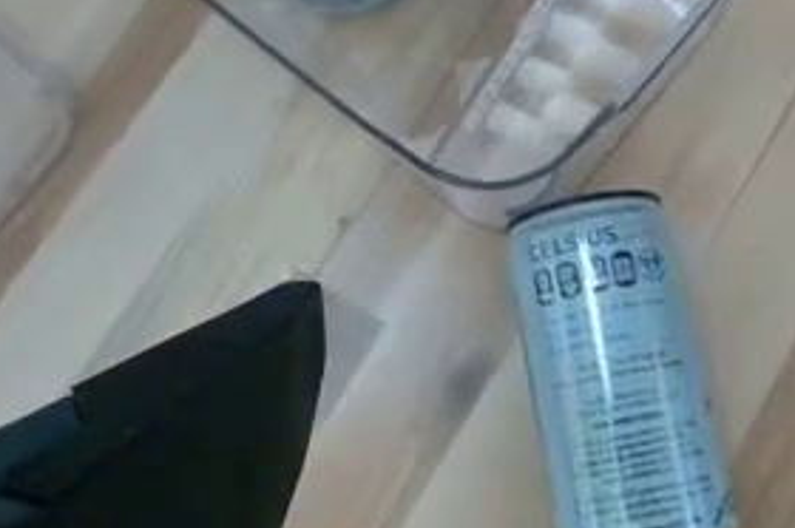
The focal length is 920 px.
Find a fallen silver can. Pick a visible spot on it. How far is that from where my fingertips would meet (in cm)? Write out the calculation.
Where the fingertips would meet: pixel (622, 328), depth ≈ 11.0 cm
Fallen silver can: pixel (620, 415), depth ≈ 28.4 cm
Ahead = object depth - fingertip depth = 28.4 - 11.0 = 17.4 cm
Right of the fingertips ≈ 1.6 cm
Down from the fingertips ≈ 5.7 cm
Total distance = √(ahead² + right² + down²) = √(17.4² + 1.6² + 5.7²) = 18.4 cm
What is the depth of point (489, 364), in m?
0.337
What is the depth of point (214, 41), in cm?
37.6
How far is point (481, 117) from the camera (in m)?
0.364
